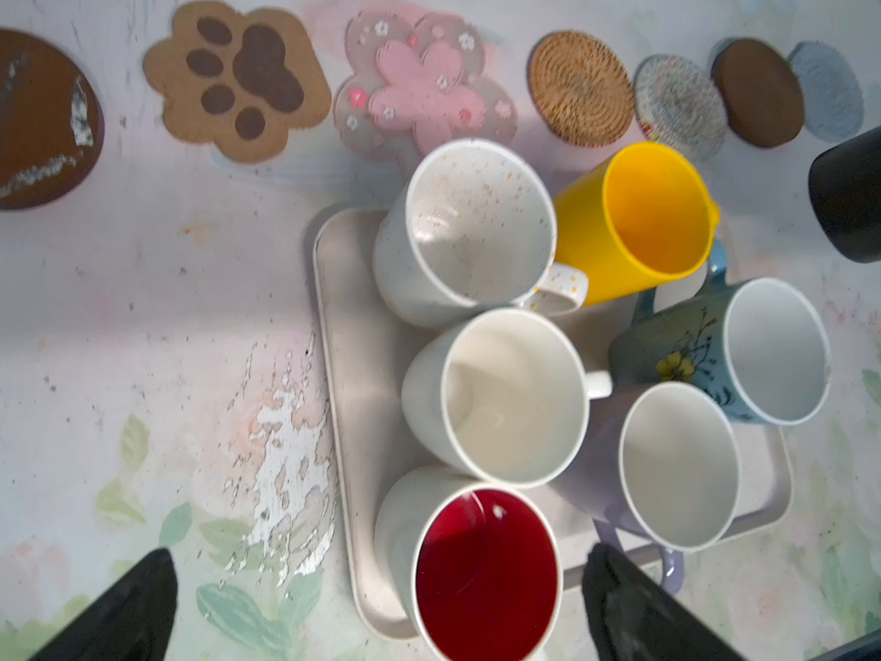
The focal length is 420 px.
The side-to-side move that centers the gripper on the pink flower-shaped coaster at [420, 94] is 32 mm to the right.
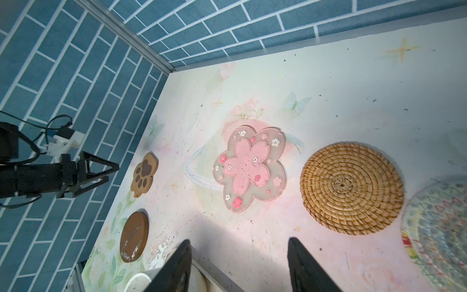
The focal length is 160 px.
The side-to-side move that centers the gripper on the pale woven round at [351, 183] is 146 mm to the right.
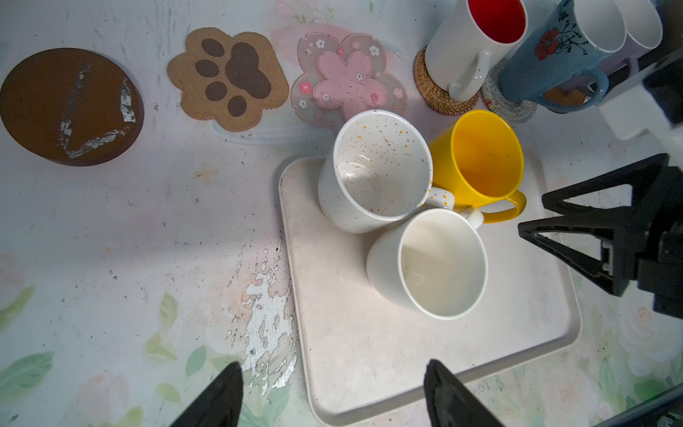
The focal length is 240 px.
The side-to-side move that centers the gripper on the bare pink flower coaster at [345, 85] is 14 mm to the right.
